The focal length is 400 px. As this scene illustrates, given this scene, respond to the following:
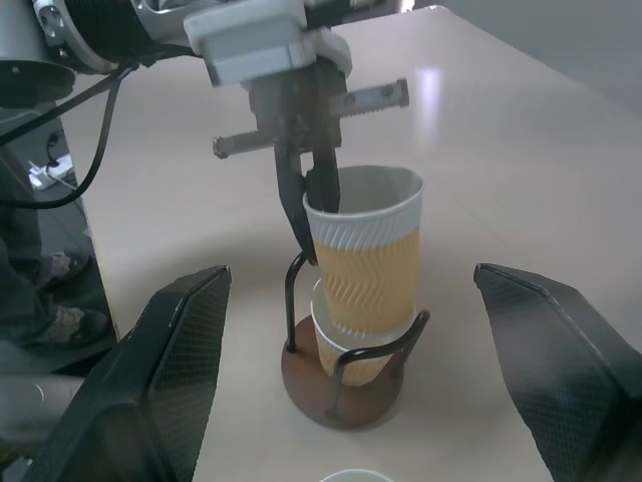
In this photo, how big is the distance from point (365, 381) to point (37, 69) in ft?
0.969

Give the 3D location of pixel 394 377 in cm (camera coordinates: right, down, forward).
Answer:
(6.5, 11.3, 32.6)

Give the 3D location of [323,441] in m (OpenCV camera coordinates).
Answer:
(0.005, 0.153, 0.301)

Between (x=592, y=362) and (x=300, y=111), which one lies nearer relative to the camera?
(x=592, y=362)

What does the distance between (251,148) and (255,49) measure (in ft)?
0.225

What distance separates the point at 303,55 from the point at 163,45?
0.344ft

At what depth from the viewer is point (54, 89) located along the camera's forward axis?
0.234m

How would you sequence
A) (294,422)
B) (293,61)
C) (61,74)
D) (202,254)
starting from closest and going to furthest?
1. (293,61)
2. (61,74)
3. (294,422)
4. (202,254)

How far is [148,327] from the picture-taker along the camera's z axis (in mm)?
68

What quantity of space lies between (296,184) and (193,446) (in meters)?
0.168

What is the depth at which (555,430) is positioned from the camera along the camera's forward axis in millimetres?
71

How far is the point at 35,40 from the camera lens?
21.0cm

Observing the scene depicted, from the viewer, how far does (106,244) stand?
0.419m

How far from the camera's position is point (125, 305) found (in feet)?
1.228

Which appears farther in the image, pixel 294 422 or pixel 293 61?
pixel 294 422

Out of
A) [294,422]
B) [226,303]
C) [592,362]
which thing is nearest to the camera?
[592,362]

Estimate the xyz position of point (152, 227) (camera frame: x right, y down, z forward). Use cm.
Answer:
(-17.9, -1.4, 43.3)

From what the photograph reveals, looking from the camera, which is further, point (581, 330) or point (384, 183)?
point (384, 183)

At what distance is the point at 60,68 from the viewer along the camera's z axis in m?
0.225

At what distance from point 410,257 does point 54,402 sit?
40.8 centimetres

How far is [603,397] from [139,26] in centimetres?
24.9

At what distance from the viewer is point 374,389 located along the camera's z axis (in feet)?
1.052

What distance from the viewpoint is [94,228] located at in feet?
1.416
